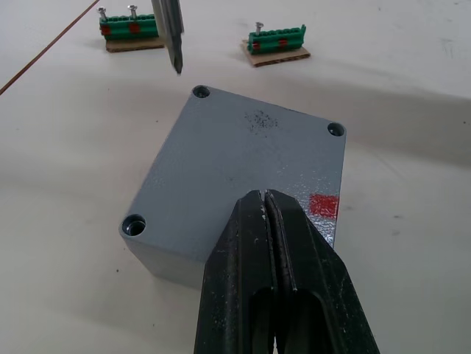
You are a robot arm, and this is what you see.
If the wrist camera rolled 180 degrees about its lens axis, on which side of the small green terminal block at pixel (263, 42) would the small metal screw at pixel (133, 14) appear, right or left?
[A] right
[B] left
A
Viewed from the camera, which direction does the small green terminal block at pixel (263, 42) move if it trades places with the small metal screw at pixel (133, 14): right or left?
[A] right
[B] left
B
